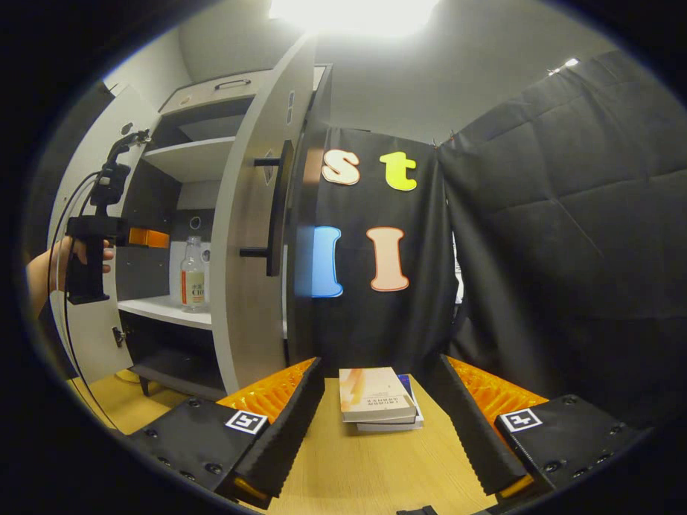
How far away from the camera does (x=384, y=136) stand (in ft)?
3.598

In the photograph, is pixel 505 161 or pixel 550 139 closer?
pixel 550 139

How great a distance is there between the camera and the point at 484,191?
775mm

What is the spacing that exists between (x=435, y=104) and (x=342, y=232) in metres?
1.238

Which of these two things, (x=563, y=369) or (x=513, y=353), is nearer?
(x=563, y=369)

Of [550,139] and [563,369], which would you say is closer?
[563,369]

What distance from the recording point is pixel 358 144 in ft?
3.428

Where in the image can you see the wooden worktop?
[378,478]

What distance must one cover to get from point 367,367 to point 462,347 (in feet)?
1.350

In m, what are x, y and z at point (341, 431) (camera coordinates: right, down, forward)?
(-0.028, 0.487, 0.440)

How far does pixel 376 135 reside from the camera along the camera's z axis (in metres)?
1.088

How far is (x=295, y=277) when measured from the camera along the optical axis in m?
0.392

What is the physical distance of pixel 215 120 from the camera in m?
0.502

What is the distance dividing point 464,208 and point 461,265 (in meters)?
0.287

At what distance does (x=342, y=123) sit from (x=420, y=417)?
5.089 feet

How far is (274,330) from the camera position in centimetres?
32.0

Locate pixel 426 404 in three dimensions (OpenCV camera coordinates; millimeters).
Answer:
(235, 515, 562)

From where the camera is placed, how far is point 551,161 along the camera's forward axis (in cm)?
46.7
